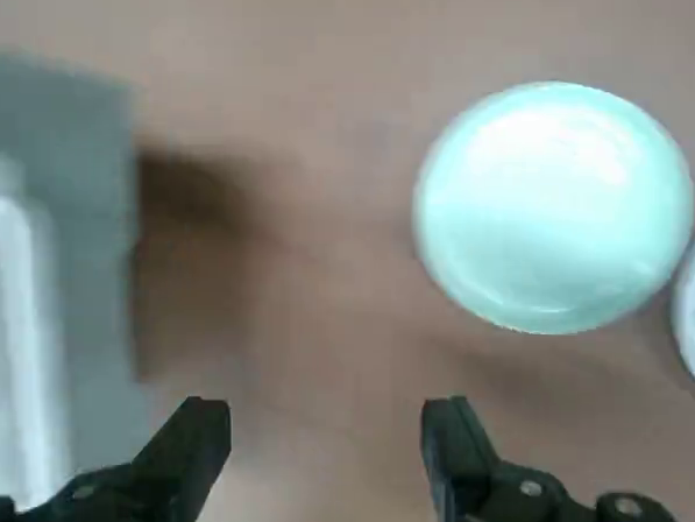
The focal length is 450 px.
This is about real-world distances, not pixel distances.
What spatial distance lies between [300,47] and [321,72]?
3.2cm

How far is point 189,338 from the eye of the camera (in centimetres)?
51.8

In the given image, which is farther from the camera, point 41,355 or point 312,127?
point 312,127

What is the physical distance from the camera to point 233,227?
0.467m

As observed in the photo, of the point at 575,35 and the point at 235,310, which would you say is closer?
the point at 575,35

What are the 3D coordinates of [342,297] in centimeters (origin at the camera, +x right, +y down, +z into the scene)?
(-0.4, 3.5, 42.8)

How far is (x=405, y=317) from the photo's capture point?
15.94 inches

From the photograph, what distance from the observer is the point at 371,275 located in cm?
41.2

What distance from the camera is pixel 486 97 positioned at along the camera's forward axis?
0.349m

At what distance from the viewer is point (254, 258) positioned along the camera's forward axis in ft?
1.518

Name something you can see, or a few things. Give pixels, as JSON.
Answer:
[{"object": "pale handle", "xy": [9, 330]}]

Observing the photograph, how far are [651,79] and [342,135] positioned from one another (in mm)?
236

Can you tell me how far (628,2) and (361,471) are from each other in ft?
1.484

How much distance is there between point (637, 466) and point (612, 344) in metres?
0.101

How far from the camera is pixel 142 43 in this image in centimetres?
47.9

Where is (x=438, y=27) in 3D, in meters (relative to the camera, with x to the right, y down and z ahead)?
(0.072, -0.186, 0.356)

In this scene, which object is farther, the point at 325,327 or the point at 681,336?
the point at 325,327

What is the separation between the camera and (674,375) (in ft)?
1.066
